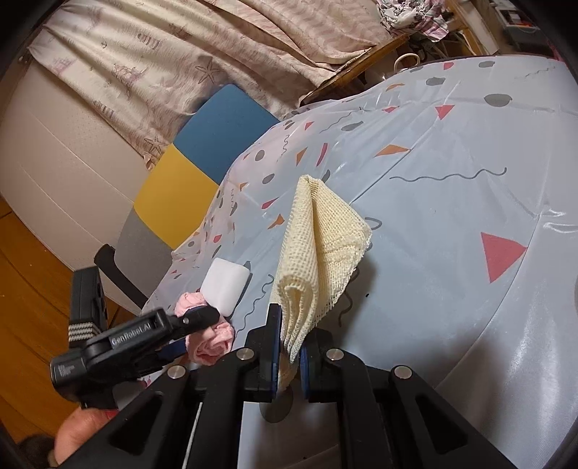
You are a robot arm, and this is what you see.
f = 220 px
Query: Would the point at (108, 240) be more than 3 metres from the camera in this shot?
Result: nope
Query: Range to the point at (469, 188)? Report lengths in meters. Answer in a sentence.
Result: The camera is separated from the point at (469, 188) by 0.096 metres.
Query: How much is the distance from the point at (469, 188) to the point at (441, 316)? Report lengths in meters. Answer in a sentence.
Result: The distance from the point at (469, 188) to the point at (441, 316) is 0.080 metres.
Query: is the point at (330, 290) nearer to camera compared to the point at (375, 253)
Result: yep
